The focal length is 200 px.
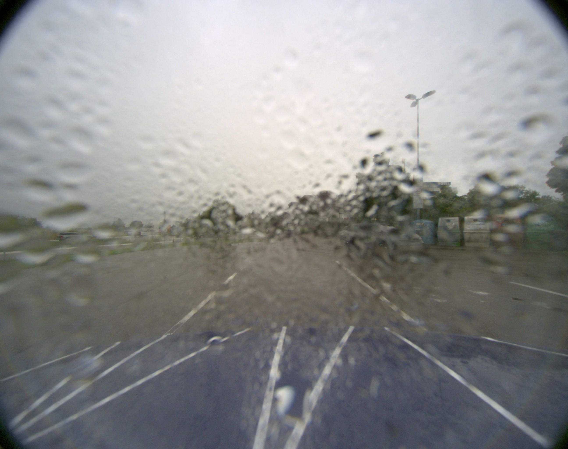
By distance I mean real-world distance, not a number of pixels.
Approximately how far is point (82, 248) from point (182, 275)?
27.3m

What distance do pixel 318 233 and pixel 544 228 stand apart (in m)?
32.9

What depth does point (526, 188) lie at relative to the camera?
224 feet

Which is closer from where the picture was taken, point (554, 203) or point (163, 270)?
point (163, 270)

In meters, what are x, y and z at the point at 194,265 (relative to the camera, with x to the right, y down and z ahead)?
(-3.97, 1.69, 8.69)

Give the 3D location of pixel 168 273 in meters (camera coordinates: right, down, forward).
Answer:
(-4.29, 1.70, 7.34)

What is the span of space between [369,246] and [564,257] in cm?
738

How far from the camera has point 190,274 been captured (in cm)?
712

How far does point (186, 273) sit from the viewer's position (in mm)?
7281

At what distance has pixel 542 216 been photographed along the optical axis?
9.38m

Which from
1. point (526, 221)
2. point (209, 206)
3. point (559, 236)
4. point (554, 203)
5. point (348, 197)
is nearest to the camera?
point (559, 236)

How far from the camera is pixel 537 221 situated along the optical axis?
9.16m

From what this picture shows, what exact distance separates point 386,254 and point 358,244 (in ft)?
5.94

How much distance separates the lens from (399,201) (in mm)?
15075

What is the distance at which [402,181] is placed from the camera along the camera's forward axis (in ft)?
56.2

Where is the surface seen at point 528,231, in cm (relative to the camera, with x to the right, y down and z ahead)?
(1128, 23, 924)

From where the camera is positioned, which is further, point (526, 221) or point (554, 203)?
point (526, 221)

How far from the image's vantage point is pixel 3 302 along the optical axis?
15.3ft

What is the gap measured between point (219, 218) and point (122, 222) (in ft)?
260

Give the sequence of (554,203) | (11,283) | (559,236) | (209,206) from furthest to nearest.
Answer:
(209,206), (554,203), (559,236), (11,283)

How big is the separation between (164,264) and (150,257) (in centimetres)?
301

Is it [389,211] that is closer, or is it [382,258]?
[382,258]

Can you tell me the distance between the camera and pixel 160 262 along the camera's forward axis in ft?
31.3
